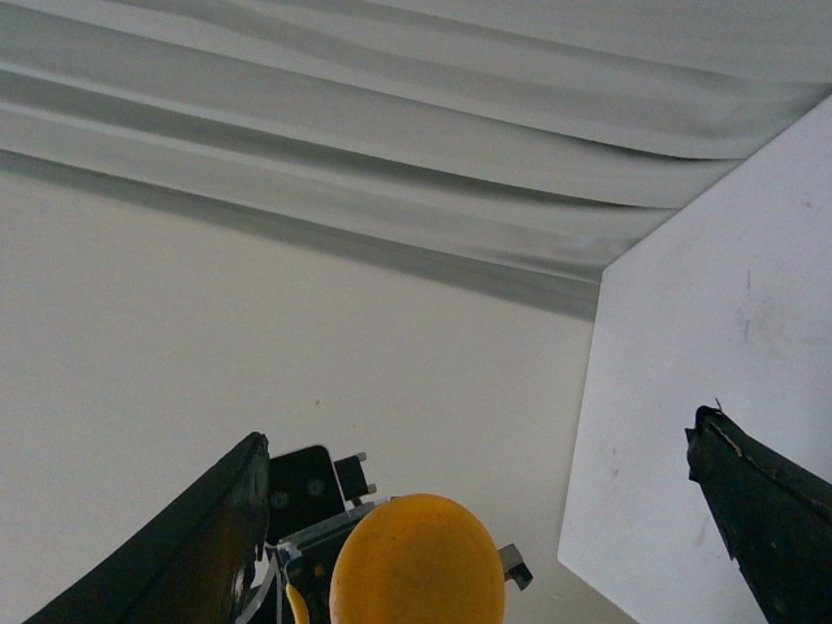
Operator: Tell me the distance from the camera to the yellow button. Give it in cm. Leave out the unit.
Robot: 10.4
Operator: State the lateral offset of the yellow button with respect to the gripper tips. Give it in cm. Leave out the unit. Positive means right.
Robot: -0.7
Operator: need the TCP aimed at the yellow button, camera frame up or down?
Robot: down
